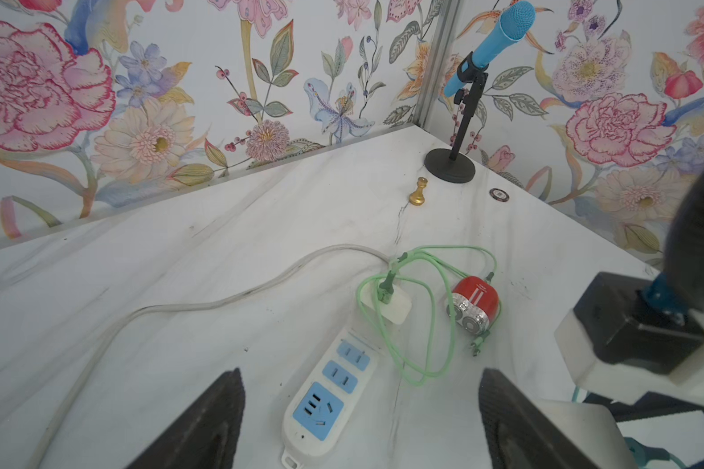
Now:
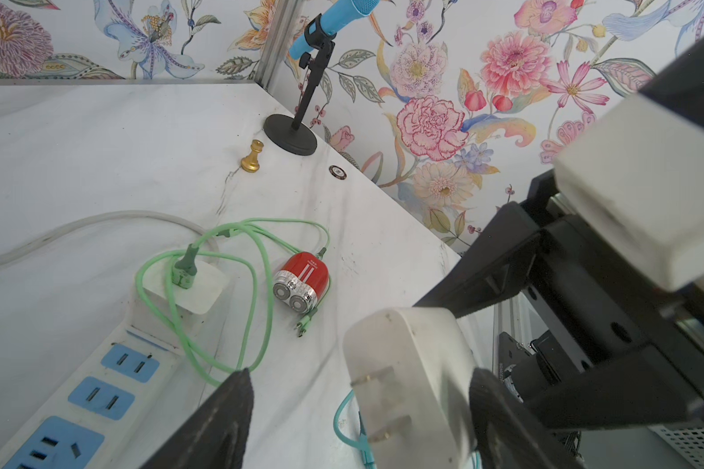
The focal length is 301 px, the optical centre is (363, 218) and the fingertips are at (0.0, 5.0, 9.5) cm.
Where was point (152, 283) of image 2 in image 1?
[365, 298]
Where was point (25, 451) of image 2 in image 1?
[306, 400]
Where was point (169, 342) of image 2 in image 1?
[375, 343]
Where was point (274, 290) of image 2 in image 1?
[447, 310]
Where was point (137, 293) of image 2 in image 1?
[356, 304]
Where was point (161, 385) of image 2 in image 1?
[372, 375]
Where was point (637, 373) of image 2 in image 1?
out of view
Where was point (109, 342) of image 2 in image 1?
[339, 338]
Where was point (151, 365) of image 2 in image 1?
[365, 358]
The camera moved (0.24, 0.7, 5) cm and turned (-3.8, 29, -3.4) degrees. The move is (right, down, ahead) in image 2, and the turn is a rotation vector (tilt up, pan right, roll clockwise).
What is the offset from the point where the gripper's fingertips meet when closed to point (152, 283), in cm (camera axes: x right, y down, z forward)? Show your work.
Same point in image 1: (365, 298)
Lens distortion: small
Without the rotation = (365, 298) rotated by (3.8, -29, 3.4) degrees = (195, 281)
Disparity in x = 195 - 152 = 43 px
Pixels from centre = 195 - 363 = -168 px
Depth = (focal length · move right - pixels from centre · move ahead) / disparity = (301 · 0.24 - (-168) · 5) / 43 = (72.24 - (-840)) / 43 = 912.24 / 43 = 21.2 cm
Right of the camera ≈ -14.9 cm
Down from the camera ≈ 4.3 cm
From the fingertips = (right, down, depth) - fingertips = (-14.9, 4.3, 21.2) - (0.0, 5.0, 9.5) = (-14.9, -0.7, 11.7) cm
Would the fingertips close on that exact spot? no
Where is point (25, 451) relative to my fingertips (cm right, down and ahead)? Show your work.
Same point in image 1: (306, 400)
Lens distortion: small
Without the rotation = (306, 400) rotated by (3.8, -29, 3.4) degrees = (106, 410)
Disparity in x = 106 - 25 = 81 px
Pixels from centre = 106 - 363 = -257 px
Depth = (focal length · move right - pixels from centre · move ahead) / disparity = (301 · 0.24 - (-257) · 5) / 81 = (72.24 - (-1285)) / 81 = 1357.24 / 81 = 16.8 cm
Right of the camera ≈ -18.9 cm
Down from the camera ≈ 12.3 cm
From the fingertips = (right, down, depth) - fingertips = (-18.9, 12.3, 16.8) - (0.0, 5.0, 9.5) = (-18.9, 7.3, 7.3) cm
Would the fingertips close on that exact spot? no
